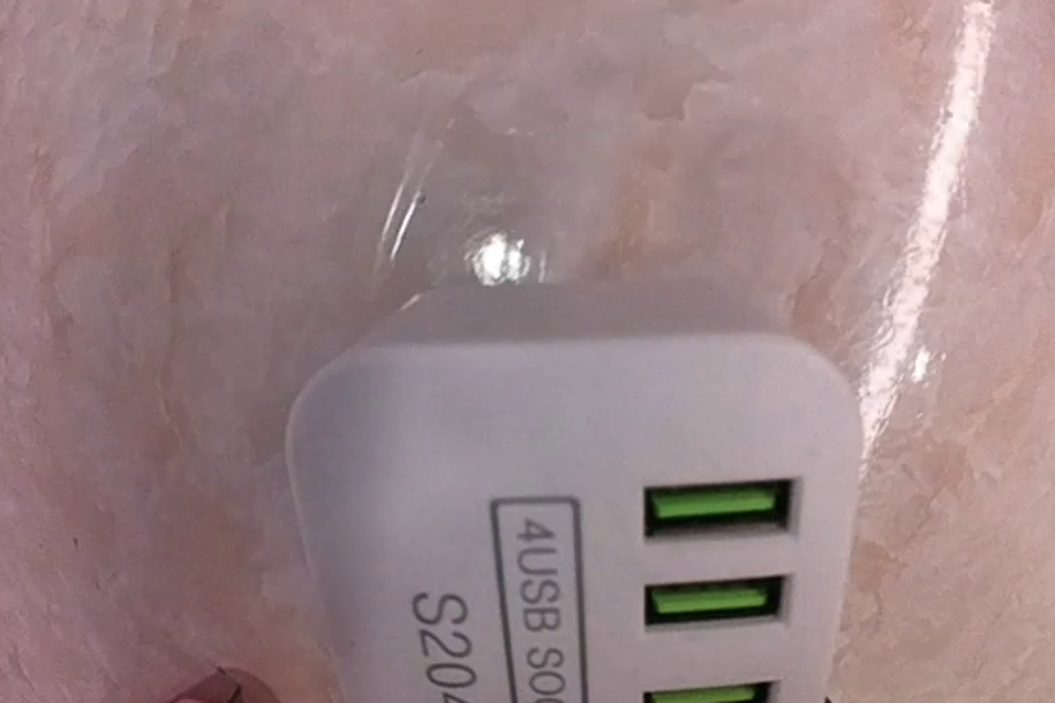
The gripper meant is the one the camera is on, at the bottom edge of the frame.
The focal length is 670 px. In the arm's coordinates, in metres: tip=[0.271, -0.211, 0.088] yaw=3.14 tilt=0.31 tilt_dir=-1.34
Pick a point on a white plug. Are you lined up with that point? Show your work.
White plug: at (579, 496)
Going straight down, the gripper lands at: (606, 494)
Gap right in the picture ≈ 0.002 m
Gap up in the picture ≈ 0.044 m
Picture right, in the arm's axes = (cos(yaw), sin(yaw)) = (cos(3.14), sin(3.14)) = (-1.000, 0.002)
Picture up, in the arm's axes = (-sin(yaw), cos(yaw)) = (-0.002, -1.000)
Move = gap right × picture right + gap up × picture up = 0.002 × (-1.000, 0.002) + 0.044 × (-0.002, -1.000) = (-0.002, -0.044) m
Target = tip + move = (0.271, -0.211) + (-0.002, -0.044) = (0.269, -0.255) m
Length of the move = √((-0.002)² + (-0.044)²) = 0.044 m
Lined up (within 0.02 m)? 0.044 ≥ 0.02, so no
